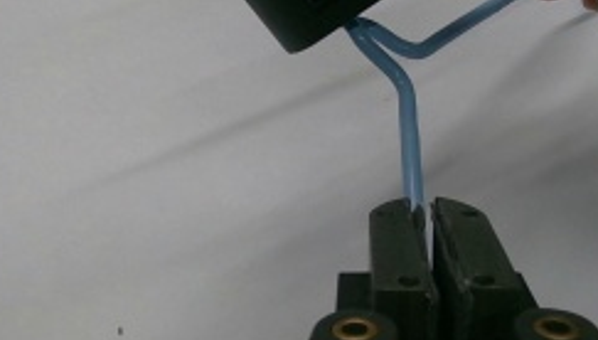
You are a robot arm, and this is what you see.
**Question:** Not the pixel distance, the real one: how far is point (481, 203) from point (166, 291)?
**Answer:** About 0.11 meters

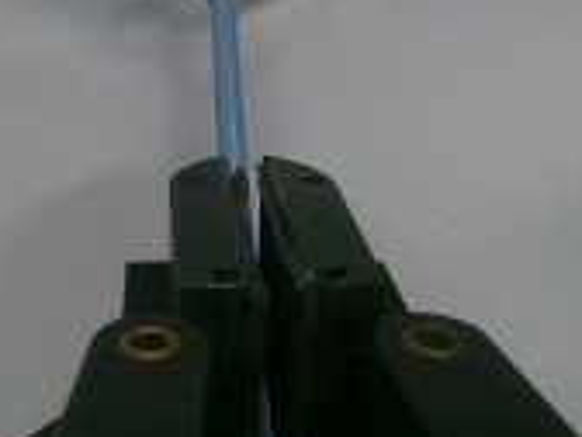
**Question:** Not the pixel distance, the real one: how far is point (535, 310) from point (375, 247)?
**Answer:** About 0.03 meters

